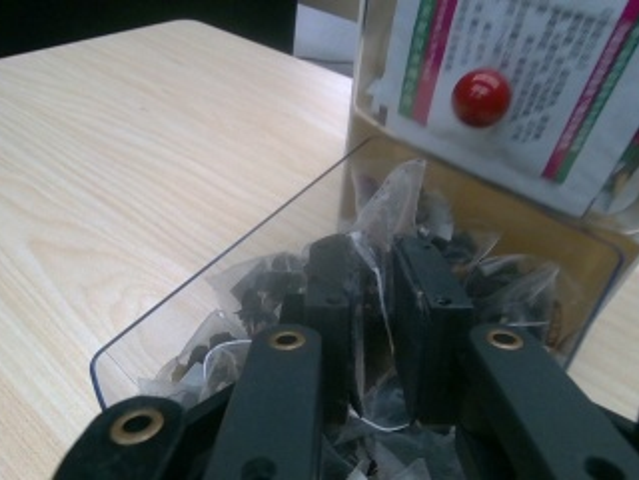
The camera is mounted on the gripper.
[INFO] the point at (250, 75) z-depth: 461 millimetres
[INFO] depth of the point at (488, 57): 130 millimetres
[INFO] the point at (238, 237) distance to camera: 279 millimetres
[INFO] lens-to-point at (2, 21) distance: 768 millimetres
